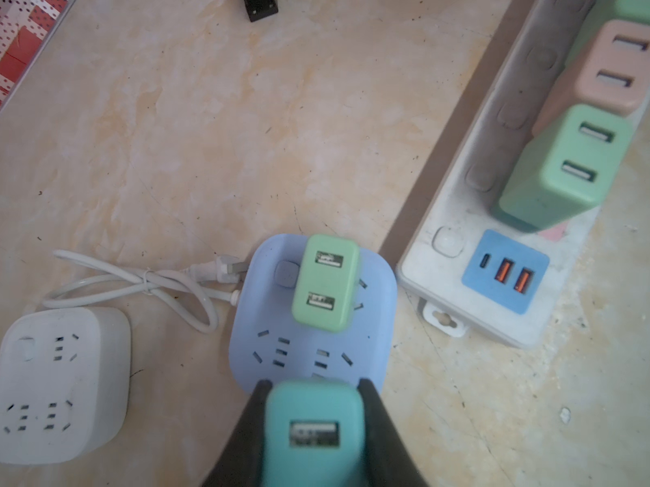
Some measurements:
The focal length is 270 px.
If a sonar at the camera pinged, whose echo would come back first, the light green plug at (x=325, y=287) or the teal plug at (x=315, y=435)?
Answer: the teal plug
Sliding the white socket cube at (x=57, y=380) straight sideways out of the frame, which way is the shorter trip, left or right?
Answer: left
If the white socket cube at (x=57, y=380) slid into the teal plug at (x=315, y=435), which way would the teal plug at (x=315, y=435) get knocked from the camera's view, right or left?
Answer: right
If the teal plug at (x=315, y=435) and the strip at (x=445, y=270) traded places, would the teal plug at (x=315, y=435) then be on the right or left of the strip at (x=445, y=270) in the photo?
Answer: right
A graduated filter darkens the photo progressively toward its top edge. Which of the teal plug at (x=315, y=435) or the light green plug at (x=325, y=287) gets darkened more?
Answer: the light green plug
If an editor dragged the two together until they overlapped, respecting occlusion by depth, which of the white socket cube at (x=57, y=380) or the light green plug at (x=325, y=287) would stay fully visible?
Answer: the light green plug
